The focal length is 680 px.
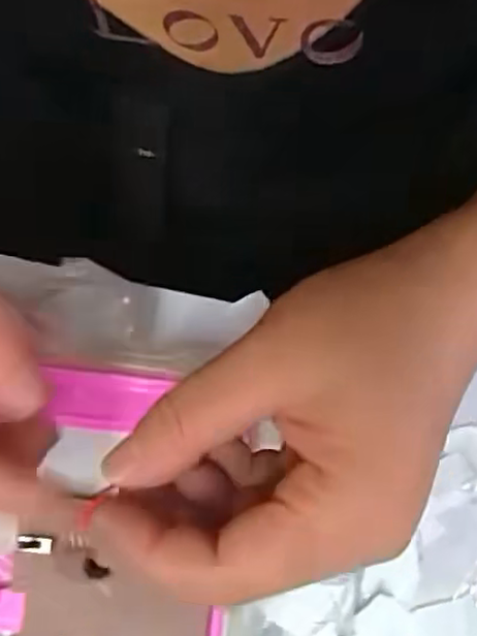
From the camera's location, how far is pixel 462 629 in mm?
267

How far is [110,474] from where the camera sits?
0.603 feet

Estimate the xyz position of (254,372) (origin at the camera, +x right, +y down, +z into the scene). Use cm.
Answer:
(0.4, 1.5, 18.0)

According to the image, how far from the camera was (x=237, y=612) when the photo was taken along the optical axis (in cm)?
24.0

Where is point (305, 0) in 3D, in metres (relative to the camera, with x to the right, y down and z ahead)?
(0.019, -0.091, 0.207)

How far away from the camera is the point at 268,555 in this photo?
0.163 metres

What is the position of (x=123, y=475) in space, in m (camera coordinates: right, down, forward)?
(-0.032, 0.044, 0.182)

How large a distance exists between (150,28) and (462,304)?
0.133m

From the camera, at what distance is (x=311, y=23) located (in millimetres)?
215

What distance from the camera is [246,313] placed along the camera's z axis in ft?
1.026

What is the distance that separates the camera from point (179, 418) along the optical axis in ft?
0.591

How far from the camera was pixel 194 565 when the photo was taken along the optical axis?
0.548ft

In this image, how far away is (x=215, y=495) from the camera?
0.208 metres
